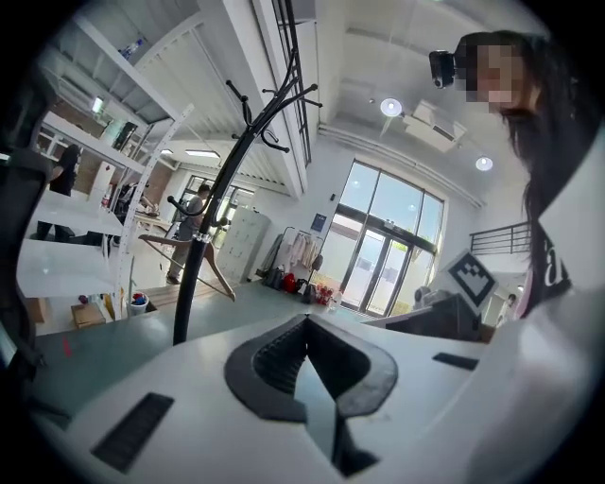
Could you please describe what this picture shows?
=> It is a fisheye view of a bright, high-ceilinged indoor space, with a gripper in the foreground, a coat stand, glass doors at the back and a few people around.
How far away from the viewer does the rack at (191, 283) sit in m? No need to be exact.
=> 0.4 m
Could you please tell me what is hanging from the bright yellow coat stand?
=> The coat stand is actually black, and a wooden hanger is hanging on it.
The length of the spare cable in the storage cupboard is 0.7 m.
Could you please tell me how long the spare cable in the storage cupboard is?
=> 0.7 m
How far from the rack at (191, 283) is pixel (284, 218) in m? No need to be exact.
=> 3.6 m
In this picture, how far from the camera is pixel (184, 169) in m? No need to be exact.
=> 4.2 m
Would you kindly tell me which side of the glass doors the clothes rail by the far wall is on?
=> The clothes rail is to the left of the glass doors.
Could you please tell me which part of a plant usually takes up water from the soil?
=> The roots
